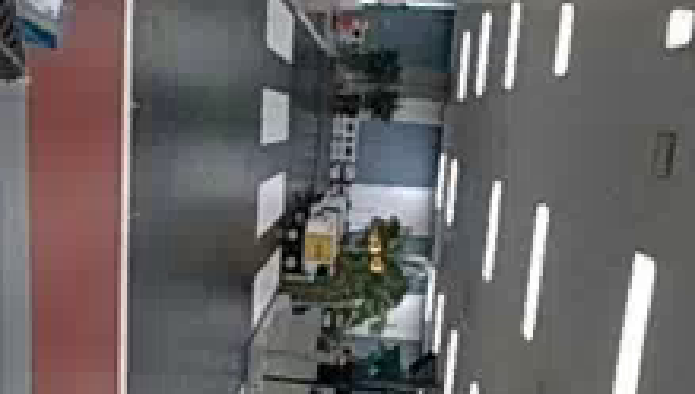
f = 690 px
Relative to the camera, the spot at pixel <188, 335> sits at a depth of 4.4 metres.
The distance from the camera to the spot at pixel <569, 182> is 5.7 metres.
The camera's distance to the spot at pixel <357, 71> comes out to 12.3 metres.
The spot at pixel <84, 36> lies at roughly 2.5 metres from the camera.
